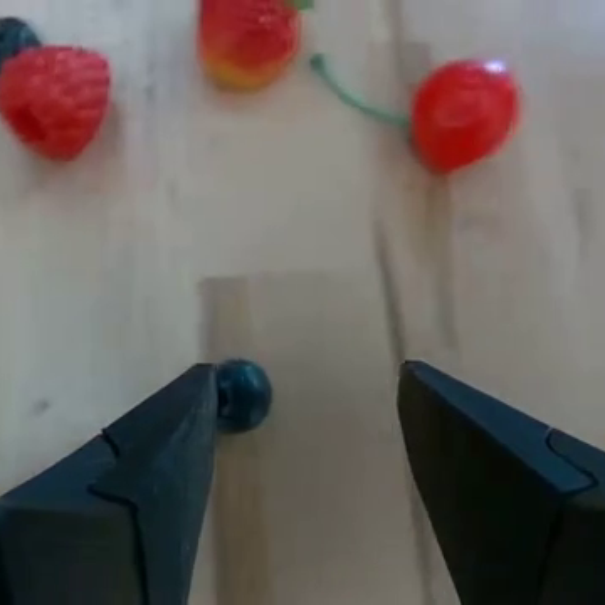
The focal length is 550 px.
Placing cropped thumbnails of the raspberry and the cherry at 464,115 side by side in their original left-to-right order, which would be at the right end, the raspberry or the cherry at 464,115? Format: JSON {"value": "the cherry"}
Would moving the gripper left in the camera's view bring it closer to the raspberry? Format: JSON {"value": "yes"}
